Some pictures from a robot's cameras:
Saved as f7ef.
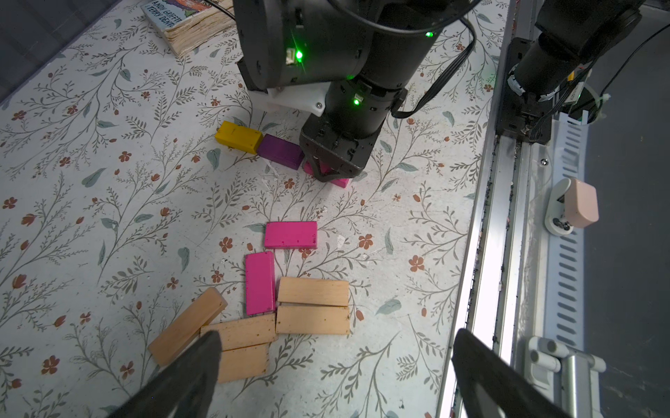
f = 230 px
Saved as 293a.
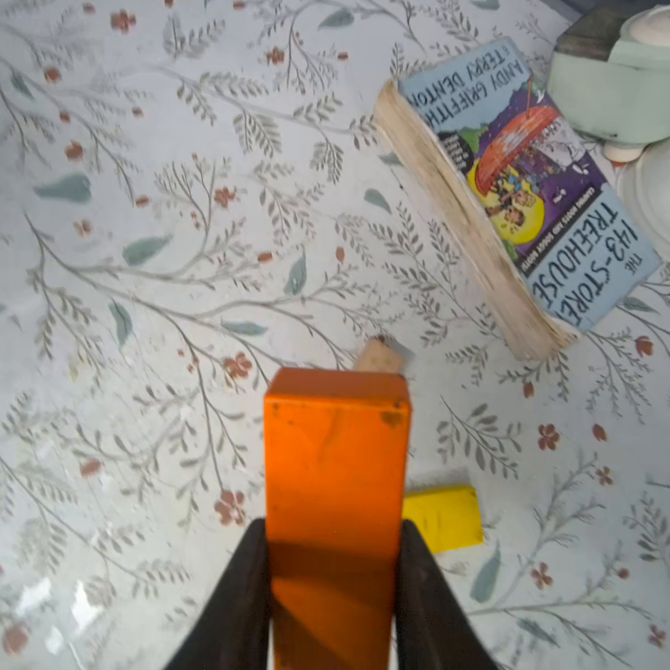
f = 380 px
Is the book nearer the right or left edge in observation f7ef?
left
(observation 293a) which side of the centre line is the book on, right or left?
right
